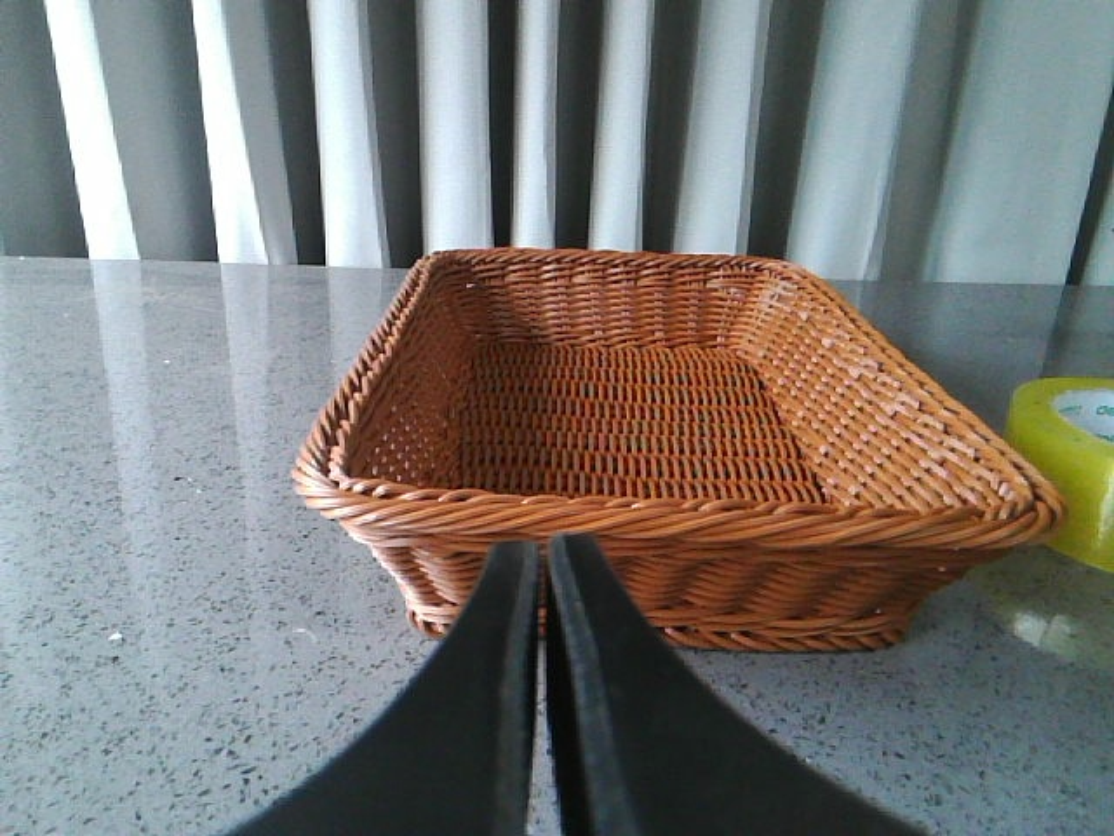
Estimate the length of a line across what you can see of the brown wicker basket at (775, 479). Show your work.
Physical size ≈ 23.9 cm
Edge pixels: (312, 431), (1030, 468)
Size in the image = √((1030 - 312)² + (468 - 431)²) = 719 px
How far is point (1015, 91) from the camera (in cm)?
71.4
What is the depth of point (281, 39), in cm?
70.6
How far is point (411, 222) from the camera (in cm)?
77.8
